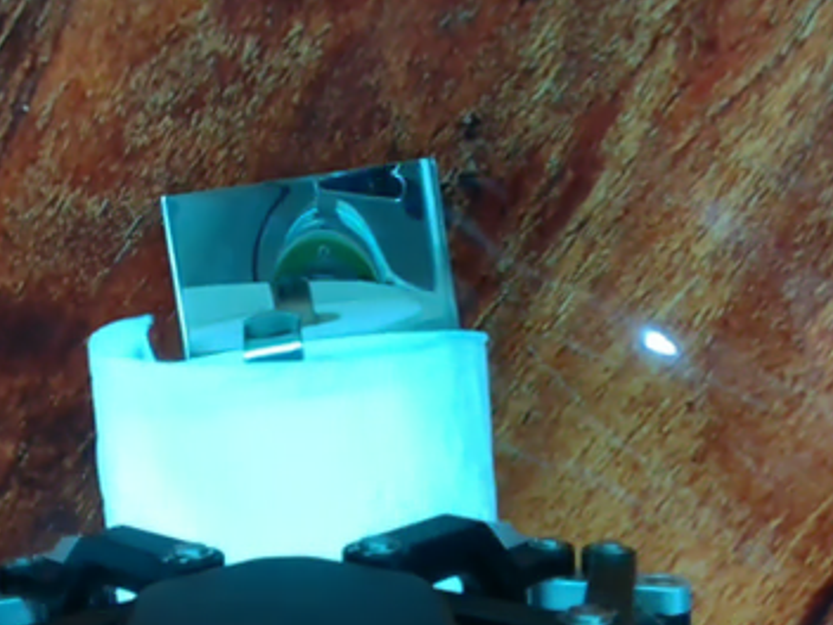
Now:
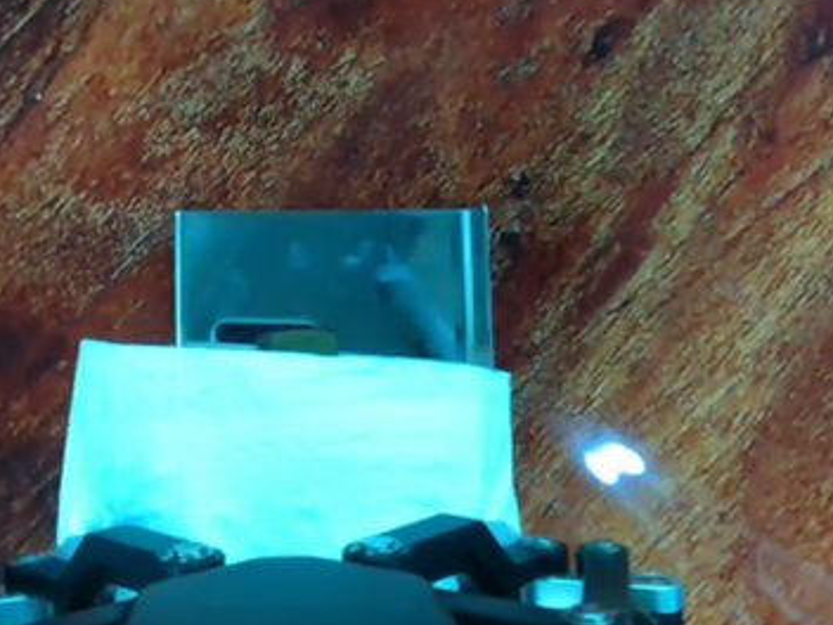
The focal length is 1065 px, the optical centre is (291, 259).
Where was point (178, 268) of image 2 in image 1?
[171, 247]
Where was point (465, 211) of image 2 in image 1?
[422, 161]
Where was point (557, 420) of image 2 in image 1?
[528, 337]
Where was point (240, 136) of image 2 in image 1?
[208, 117]
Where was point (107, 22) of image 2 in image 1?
[74, 29]
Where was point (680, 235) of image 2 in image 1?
[629, 153]
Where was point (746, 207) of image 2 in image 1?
[691, 117]
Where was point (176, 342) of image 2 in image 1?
[177, 313]
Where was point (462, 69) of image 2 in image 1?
[404, 24]
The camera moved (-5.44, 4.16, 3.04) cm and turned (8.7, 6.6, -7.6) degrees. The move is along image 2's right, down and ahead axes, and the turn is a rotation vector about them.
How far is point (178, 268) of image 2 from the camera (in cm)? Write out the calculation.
Match in image 1: (171, 247)
Lens distortion: small
With the camera's turn undone = (171, 247) rotated by (-8.7, -6.6, 7.6) degrees = (35, 386)
Parallax in x = 35 - 178 = -143 px
Pixels from centre = 35 - 291 = -256 px
Depth = (focal length * move right - pixels from centre * move ahead) / parallax = (1065 * (-5.44) - (-256) * 3.04) / (-143) = (-5793.6 - (-778.24)) / (-143) = -5015.36 / (-143) = 35.1 cm
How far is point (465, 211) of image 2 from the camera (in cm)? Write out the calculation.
Match in image 1: (422, 161)
Lens distortion: small
With the camera's turn undone = (422, 161) rotated by (-8.7, -6.6, 7.6) degrees = (300, 333)
Parallax in x = 300 - 465 = -165 px
Pixels from centre = 300 - 291 = 9 px
Depth = (focal length * move right - pixels from centre * move ahead) / parallax = (1065 * (-5.44) - 9 * 3.04) / (-165) = (-5793.6 - 27.36) / (-165) = -5820.96 / (-165) = 35.3 cm
